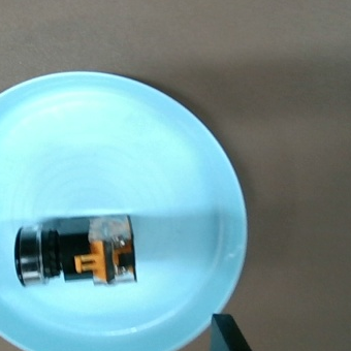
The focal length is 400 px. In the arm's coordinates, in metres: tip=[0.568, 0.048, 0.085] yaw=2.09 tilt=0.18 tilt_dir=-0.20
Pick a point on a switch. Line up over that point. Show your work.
Switch: pixel (77, 252)
Spot straight below the gripper: (110, 278)
Error right in the picture ≈ -0.018 m
Error up in the picture ≈ 0.014 m
Picture right, in the arm's axes = (cos(yaw), sin(yaw)) = (cos(2.09), sin(2.09)) = (-0.496, 0.868)
Picture up, in the arm's axes = (-sin(yaw), cos(yaw)) = (-0.868, -0.496)
Move = error right × picture right + error up × picture up = -0.018 × (-0.496, 0.868) + 0.014 × (-0.868, -0.496) = (-0.003, -0.023) m
Goal = tip + move = (0.568, 0.048) + (-0.003, -0.023) = (0.565, 0.025) m
Distance to move = √((-0.003)² + (-0.023)²) = 0.023 m
Already lined up (within 0.02 m)? 0.023 ≥ 0.02, so no
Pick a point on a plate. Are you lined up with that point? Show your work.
Plate: pixel (95, 138)
Spot straight below the gripper: (110, 278)
Error right in the picture ≈ -0.011 m
Error up in the picture ≈ 0.071 m
Picture right, in the arm's axes = (cos(yaw), sin(yaw)) = (cos(2.09), sin(2.09)) = (-0.496, 0.868)
Picture up, in the arm's axes = (-sin(yaw), cos(yaw)) = (-0.868, -0.496)
Move = error right × picture right + error up × picture up = -0.011 × (-0.496, 0.868) + 0.071 × (-0.868, -0.496) = (-0.056, -0.045) m
Goal = tip + move = (0.568, 0.048) + (-0.056, -0.045) = (0.512, 0.003) m
Distance to move = √((-0.056)² + (-0.045)²) = 0.072 m
Lined up (within 0.02 m)? 0.072 ≥ 0.02, so no
